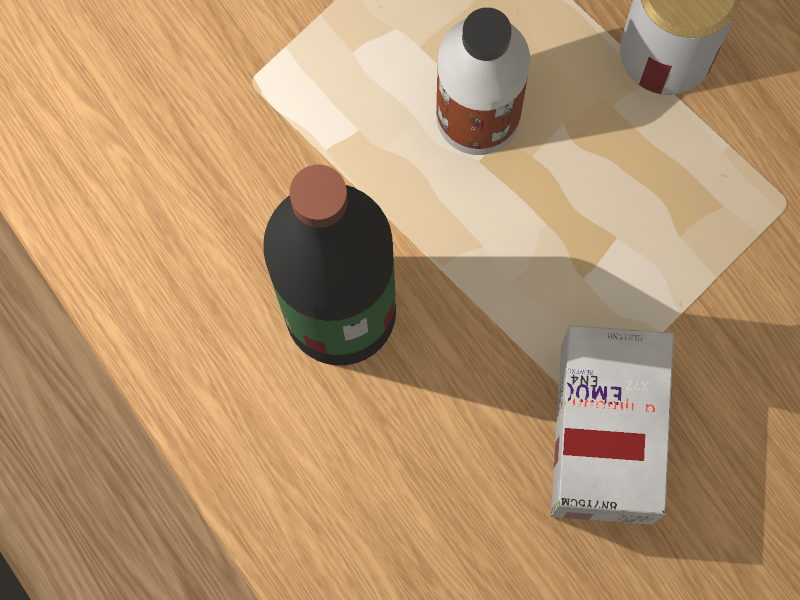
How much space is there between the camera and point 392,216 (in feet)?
4.22

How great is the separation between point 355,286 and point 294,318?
0.09m

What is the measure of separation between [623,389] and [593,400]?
0.067 feet

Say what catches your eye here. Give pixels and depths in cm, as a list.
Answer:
- box (613,425): 118.3 cm

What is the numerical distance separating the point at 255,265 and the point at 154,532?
910mm

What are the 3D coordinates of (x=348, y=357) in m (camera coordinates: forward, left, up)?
(1.238, 0.034, -0.038)

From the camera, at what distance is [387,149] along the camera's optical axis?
4.249ft

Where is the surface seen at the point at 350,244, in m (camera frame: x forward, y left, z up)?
(1.044, 0.028, 0.031)

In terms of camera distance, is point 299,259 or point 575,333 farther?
point 575,333

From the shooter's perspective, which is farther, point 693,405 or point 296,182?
point 693,405

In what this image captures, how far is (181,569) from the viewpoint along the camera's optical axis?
2.11 m

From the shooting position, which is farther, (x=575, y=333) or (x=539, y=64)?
(x=539, y=64)

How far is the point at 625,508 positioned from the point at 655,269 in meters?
0.19

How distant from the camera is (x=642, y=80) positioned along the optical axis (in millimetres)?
1287

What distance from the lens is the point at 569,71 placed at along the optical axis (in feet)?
4.29

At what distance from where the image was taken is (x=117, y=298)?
1.27 m

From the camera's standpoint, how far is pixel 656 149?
4.244ft

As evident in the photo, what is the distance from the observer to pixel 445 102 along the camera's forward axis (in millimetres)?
1221
